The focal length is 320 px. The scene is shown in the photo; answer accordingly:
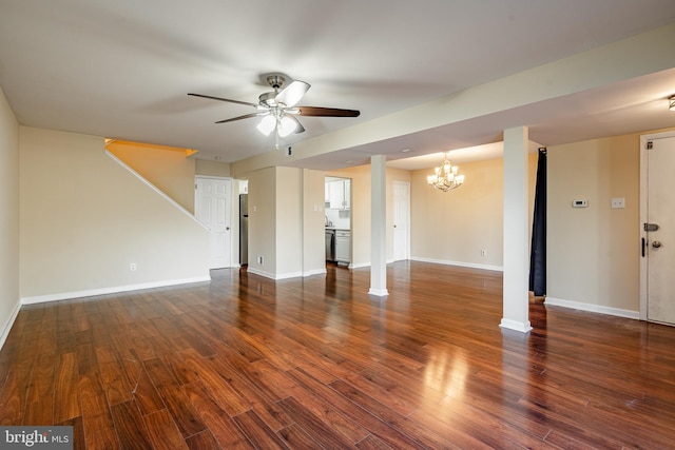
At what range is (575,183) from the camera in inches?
170

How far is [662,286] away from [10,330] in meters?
7.20

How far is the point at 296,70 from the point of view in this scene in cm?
271

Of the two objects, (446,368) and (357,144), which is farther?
(357,144)

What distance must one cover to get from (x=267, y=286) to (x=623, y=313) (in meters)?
5.02

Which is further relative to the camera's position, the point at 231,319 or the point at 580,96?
the point at 231,319

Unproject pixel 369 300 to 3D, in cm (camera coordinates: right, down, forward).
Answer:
(46, 110, 459)

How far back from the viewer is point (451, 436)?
175 centimetres

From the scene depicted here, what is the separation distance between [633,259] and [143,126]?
6529mm

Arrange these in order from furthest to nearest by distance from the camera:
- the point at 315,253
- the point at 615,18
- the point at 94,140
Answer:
the point at 315,253 → the point at 94,140 → the point at 615,18

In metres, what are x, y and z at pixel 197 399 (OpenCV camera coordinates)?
(-0.93, 1.16, 2.11)

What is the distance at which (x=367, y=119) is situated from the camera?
4.08 meters

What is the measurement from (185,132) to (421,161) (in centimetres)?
479

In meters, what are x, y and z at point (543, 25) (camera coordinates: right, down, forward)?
(1.35, -1.31, 2.08)

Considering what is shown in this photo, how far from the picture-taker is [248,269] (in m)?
6.96

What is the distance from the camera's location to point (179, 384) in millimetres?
2303

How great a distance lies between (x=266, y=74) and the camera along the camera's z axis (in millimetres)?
2793

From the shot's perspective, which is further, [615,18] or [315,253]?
[315,253]

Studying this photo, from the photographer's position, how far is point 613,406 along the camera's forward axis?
204 cm

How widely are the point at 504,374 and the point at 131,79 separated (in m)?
4.05

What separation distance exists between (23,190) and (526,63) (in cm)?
618

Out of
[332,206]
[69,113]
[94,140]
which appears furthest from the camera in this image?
[332,206]

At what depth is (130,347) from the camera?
2977 millimetres
